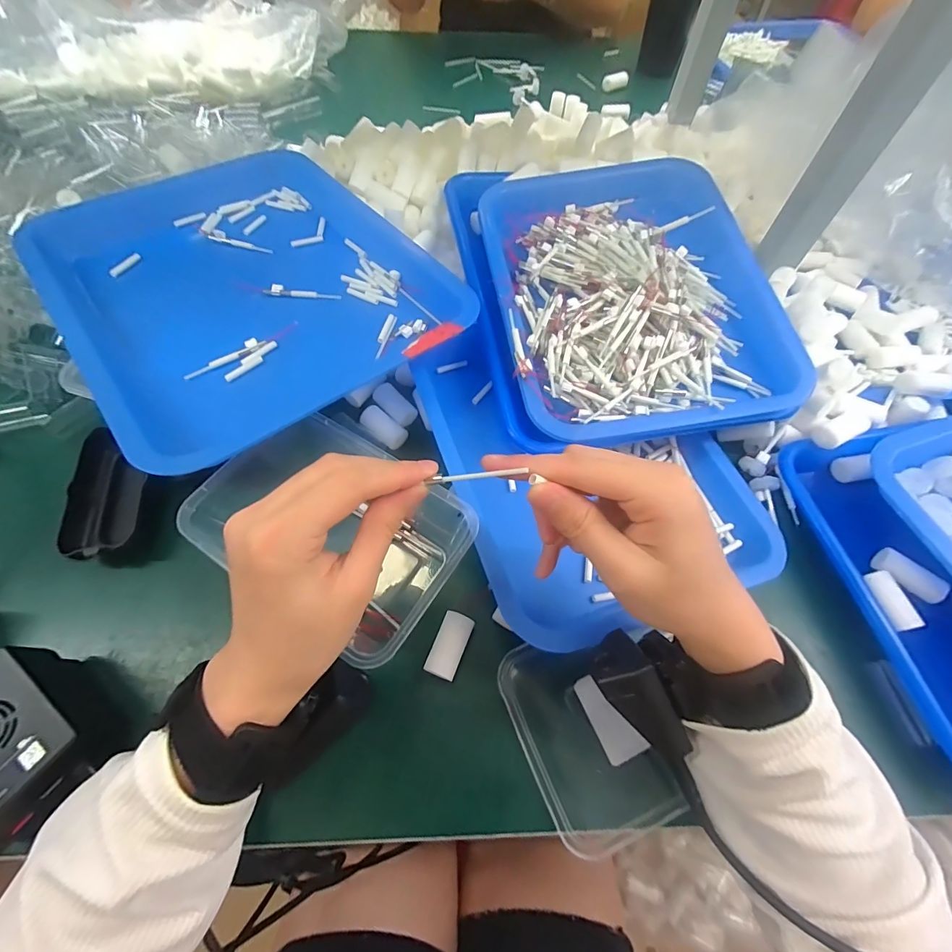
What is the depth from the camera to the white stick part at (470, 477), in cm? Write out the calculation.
Edges: (429, 479), (530, 474)
Actual size across the line of sight ≈ 4.7 cm
Size in the image = √((530 − 429)² + (479 − 474)²) = 101 px
Focal length ≈ 430 px
Depth = focal length × actual size ÷ size in the image = 430 × 4.7 ÷ 101 = 20.0 cm
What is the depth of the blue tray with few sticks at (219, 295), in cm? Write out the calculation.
Edges: (125, 458), (458, 279)
Actual size across the line of sight ≈ 32.6 cm
Size in the image = √((458 − 125)² + (458 − 279)²) = 378 px
Depth = focal length × actual size ÷ size in the image = 430 × 32.6 ÷ 378 = 37.1 cm
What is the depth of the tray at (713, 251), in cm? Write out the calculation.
Edges: (518, 387), (803, 344)
Actual size across the line of sight ≈ 24.5 cm
Size in the image = √((803 − 518)² + (387 − 344)²) = 288 px
Depth = focal length × actual size ÷ size in the image = 430 × 24.5 ÷ 288 = 36.6 cm
